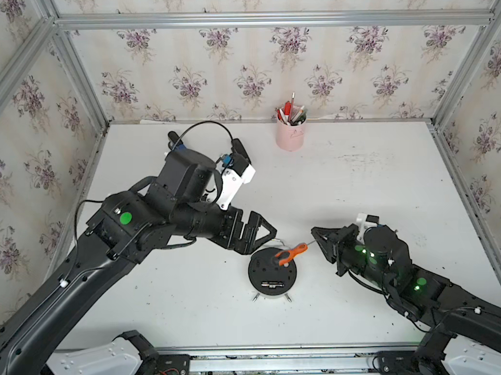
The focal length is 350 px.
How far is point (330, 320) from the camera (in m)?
0.822
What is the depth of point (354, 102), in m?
1.228
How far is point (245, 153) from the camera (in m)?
1.101
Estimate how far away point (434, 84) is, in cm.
117.1
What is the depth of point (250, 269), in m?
0.847
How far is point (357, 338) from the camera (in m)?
0.800
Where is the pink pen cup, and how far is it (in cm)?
(290, 131), 108.5 cm
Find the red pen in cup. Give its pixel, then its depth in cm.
(288, 105), 109.6 cm
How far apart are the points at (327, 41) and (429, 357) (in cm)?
83.3
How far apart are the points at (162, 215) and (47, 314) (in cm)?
15.9
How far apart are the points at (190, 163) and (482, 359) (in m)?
0.577
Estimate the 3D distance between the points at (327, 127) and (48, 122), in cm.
86.7
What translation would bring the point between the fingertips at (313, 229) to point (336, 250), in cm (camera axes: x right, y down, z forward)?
3.1, 2.1, -9.5
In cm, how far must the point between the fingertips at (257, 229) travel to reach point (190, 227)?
16.1
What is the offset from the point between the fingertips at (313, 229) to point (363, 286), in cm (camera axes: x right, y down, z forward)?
7.3, 7.9, -13.4
